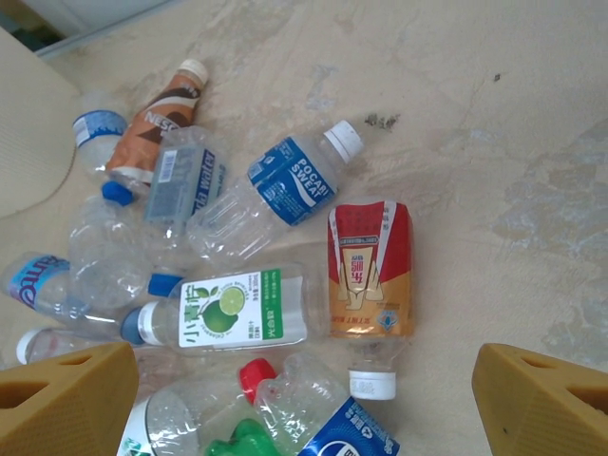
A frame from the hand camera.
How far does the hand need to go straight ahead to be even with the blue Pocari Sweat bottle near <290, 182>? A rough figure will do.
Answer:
Around 20 centimetres forward.
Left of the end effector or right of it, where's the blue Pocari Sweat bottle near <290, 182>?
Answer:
Left!
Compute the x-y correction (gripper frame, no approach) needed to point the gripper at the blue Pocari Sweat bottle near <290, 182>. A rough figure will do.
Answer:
It's 1 centimetre left and 3 centimetres down in the gripper's frame.
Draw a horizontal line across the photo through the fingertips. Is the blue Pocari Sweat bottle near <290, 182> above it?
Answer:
Yes.
